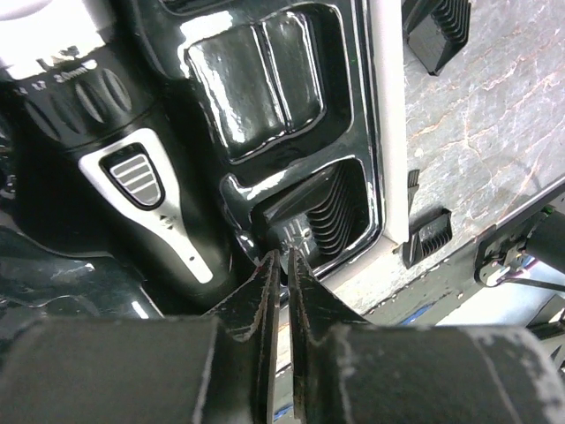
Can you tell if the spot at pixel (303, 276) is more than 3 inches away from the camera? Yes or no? Yes.
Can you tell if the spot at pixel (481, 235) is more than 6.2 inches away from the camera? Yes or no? Yes.
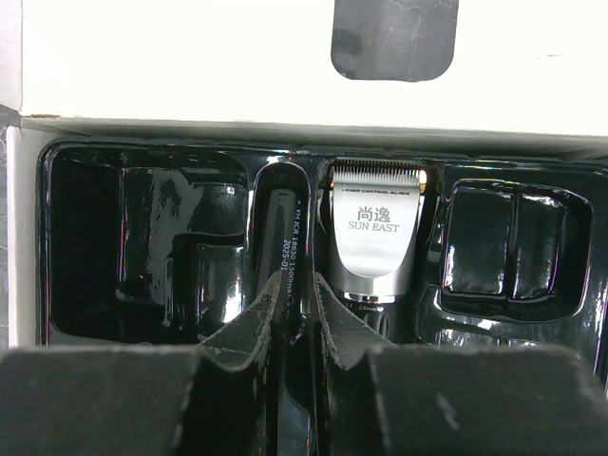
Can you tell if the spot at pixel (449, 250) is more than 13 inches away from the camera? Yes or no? No.
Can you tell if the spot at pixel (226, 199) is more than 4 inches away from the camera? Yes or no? Yes.
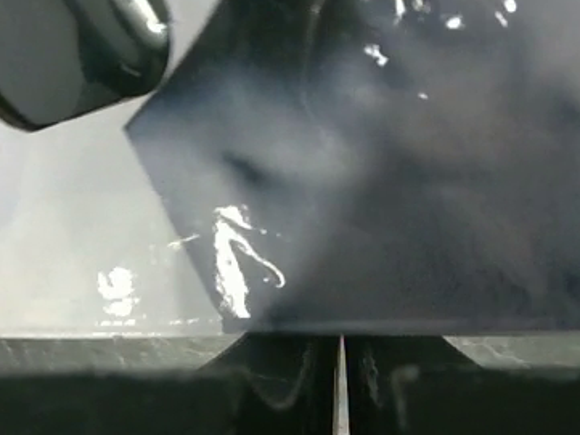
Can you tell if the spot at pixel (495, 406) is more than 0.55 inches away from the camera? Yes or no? Yes.
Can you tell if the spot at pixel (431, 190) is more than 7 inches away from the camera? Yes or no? No.
